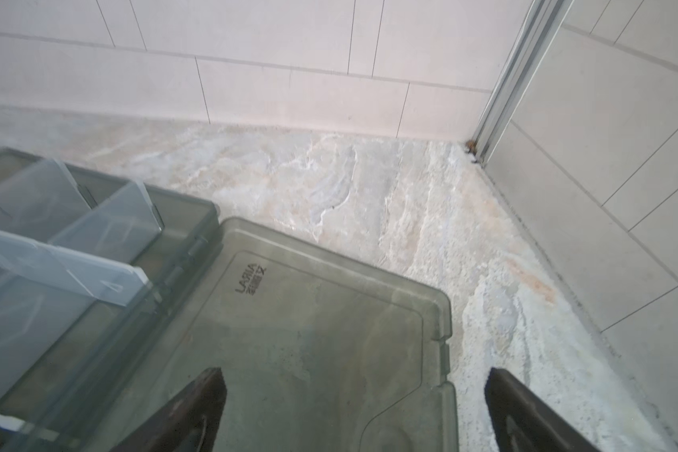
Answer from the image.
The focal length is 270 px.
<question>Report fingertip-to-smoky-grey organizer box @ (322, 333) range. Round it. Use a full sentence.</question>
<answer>The smoky-grey organizer box @ (322, 333) is located 12 cm from the end effector's fingertips.</answer>
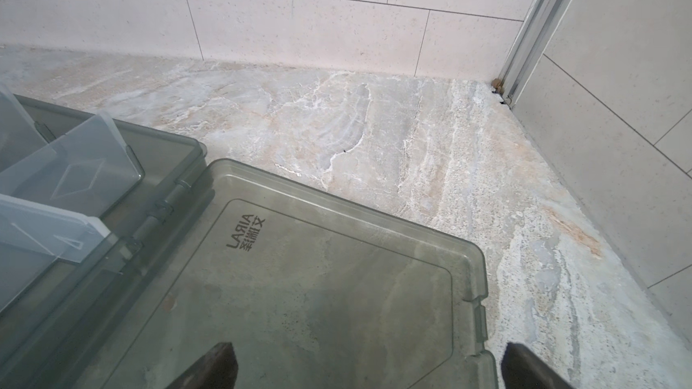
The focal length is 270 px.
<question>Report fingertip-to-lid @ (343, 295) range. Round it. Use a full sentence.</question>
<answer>The lid @ (343, 295) is located 9 cm from the end effector's fingertips.</answer>
